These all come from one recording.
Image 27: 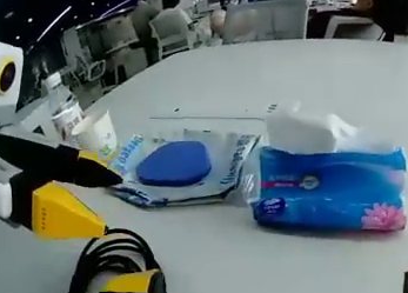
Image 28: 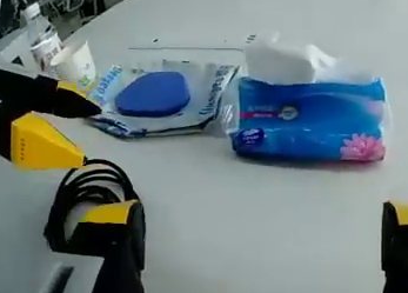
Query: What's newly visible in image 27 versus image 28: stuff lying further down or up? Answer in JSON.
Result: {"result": "up"}
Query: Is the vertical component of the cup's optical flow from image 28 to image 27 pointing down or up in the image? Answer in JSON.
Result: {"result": "down"}
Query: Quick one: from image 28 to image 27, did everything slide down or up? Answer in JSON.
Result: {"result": "down"}
